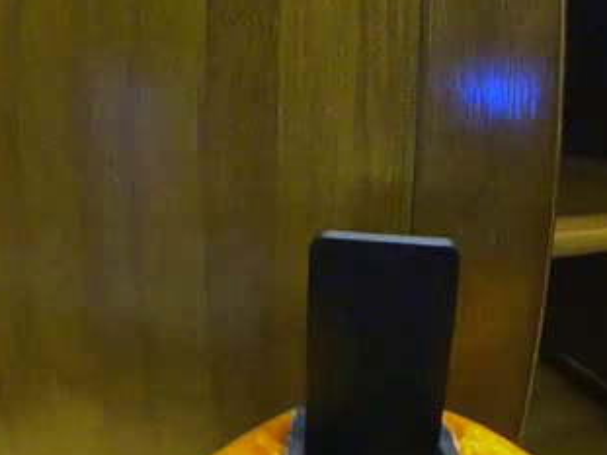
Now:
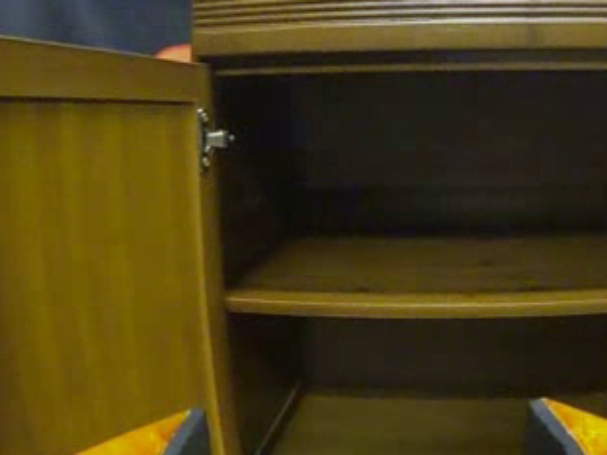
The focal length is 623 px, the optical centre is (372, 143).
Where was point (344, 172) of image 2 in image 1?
hidden
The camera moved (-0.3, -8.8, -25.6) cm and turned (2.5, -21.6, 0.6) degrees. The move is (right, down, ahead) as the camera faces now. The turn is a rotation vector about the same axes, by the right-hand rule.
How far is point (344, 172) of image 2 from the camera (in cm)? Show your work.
In image 1: hidden, so can't triangulate
Estimated depth ≈ 89.6 cm
